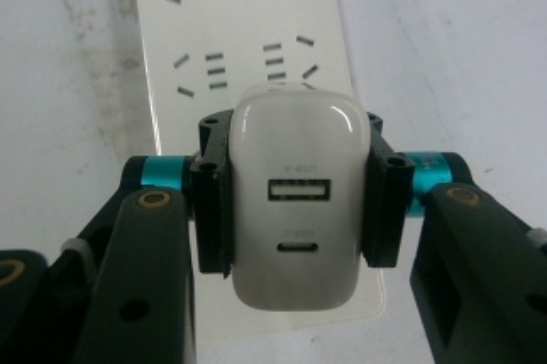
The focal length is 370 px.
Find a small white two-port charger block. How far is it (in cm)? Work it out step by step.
Location: (298, 124)
Endpoints: (299, 85), (299, 308)
Size in pixels = 308 - 85 = 223 px
Real size ≈ 6.0 cm
Depth = focal length × real size / size in pixels = 370 × 6.0 / 223 = 10.0 cm
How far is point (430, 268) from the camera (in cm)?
7.6
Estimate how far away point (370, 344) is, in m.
0.173
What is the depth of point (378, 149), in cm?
9.3
